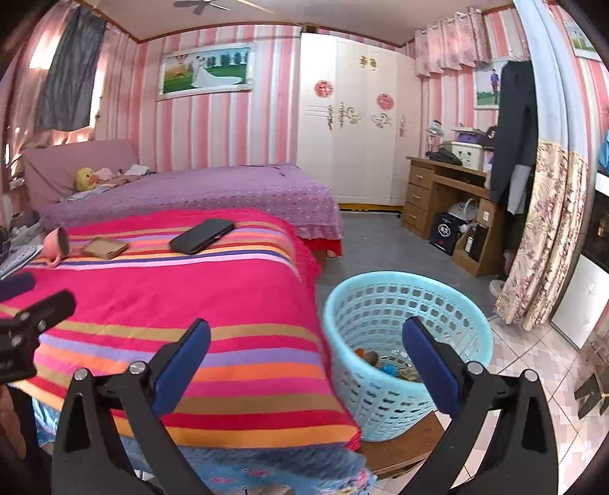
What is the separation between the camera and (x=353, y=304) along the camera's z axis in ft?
1.216

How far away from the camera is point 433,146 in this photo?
2133mm

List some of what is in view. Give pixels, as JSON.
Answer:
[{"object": "light blue mesh basket", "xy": [381, 305]}]

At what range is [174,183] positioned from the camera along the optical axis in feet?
4.715

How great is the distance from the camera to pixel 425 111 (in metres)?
2.306

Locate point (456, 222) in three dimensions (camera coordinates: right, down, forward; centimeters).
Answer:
(123.6, -22.6, 162.7)

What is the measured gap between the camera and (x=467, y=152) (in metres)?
1.587

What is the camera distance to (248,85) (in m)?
2.391

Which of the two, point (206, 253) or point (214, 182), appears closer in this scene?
point (206, 253)

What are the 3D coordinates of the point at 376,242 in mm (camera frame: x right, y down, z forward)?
(588, -65, 1873)

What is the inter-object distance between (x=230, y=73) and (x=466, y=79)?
9.160 feet

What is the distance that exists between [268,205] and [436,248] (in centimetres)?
148.4

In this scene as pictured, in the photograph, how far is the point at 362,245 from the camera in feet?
5.864

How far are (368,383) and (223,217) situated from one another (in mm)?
499

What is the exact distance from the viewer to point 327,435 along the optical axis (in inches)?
6.07

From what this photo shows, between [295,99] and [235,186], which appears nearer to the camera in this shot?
[235,186]

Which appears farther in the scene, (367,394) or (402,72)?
(402,72)

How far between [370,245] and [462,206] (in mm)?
931
